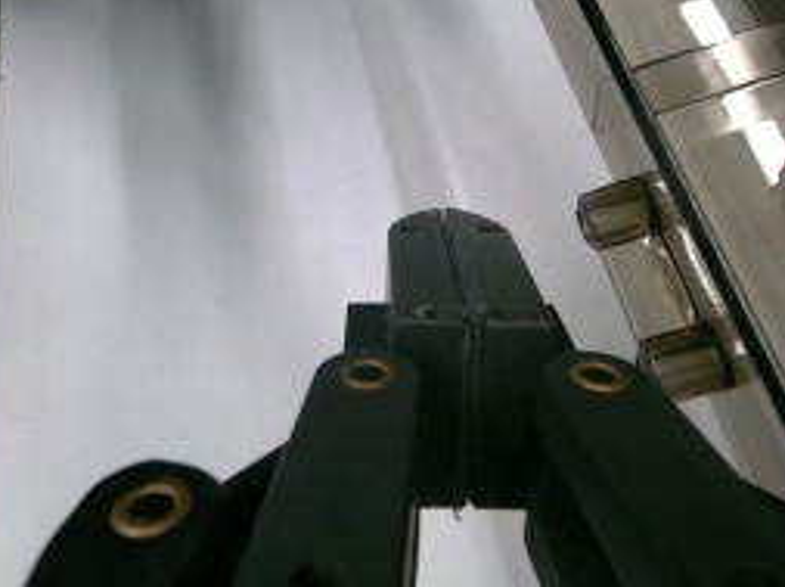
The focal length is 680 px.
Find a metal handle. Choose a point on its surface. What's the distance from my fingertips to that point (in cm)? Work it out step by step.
Where the fingertips would meet: at (428, 253), depth ≈ 11.2 cm
Metal handle: at (646, 284), depth ≈ 10.2 cm
Ahead = object depth − fingertip depth = 10.2 − 11.2 = -1.0 cm
Right of the fingertips ≈ 3.2 cm
Down from the fingertips ≈ 0.4 cm
Distance = √(ahead² + right² + down²) = √((-1.0)² + 3.2² + 0.4²) = 3.4 cm
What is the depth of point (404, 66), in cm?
22.8
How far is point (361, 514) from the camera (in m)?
0.051
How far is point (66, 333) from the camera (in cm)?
20.6
